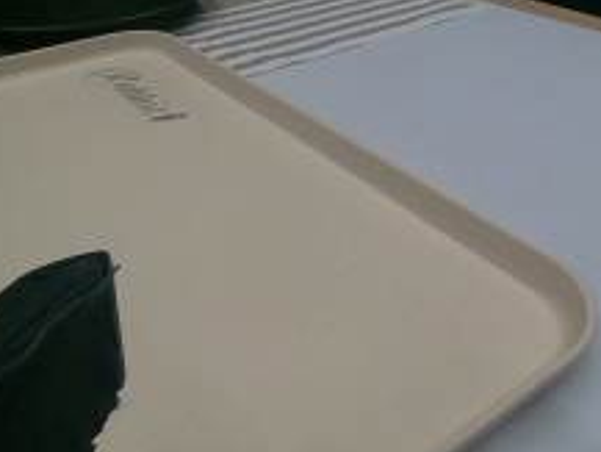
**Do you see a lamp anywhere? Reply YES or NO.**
NO.

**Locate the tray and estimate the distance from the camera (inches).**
column 37, row 178, 12 inches

